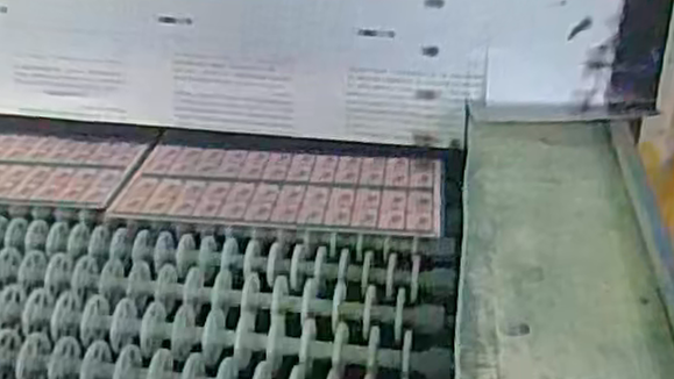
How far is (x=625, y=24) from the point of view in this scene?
32.52 inches

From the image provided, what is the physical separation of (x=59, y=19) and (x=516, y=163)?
514mm

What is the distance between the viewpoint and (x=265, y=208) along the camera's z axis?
78.5cm

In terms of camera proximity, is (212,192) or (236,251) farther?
(212,192)

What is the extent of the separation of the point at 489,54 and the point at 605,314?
37.7 cm

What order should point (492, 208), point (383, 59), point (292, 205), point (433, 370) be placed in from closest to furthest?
point (433, 370), point (492, 208), point (292, 205), point (383, 59)

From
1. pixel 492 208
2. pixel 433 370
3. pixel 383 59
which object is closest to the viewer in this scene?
pixel 433 370

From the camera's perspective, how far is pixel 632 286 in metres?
0.572

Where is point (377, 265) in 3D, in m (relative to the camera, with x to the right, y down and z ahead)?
(0.034, 0.065, 0.716)

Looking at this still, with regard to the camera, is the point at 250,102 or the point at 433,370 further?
the point at 250,102

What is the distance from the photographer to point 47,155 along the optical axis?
88.8 cm

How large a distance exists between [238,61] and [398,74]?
0.562 ft

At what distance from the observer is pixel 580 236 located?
628 mm

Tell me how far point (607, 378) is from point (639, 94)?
17.06 inches

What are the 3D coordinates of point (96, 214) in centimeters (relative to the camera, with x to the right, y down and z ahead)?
(-22.6, 2.3, 77.3)

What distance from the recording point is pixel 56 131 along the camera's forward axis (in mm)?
942

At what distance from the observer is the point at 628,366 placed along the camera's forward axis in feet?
1.605

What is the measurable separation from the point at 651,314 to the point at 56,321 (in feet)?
1.384

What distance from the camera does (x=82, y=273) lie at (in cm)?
68.2

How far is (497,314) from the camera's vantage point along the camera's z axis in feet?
1.736

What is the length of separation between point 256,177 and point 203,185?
0.056 m

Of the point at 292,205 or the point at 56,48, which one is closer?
the point at 292,205

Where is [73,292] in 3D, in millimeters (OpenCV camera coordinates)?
(-211, 83, 660)
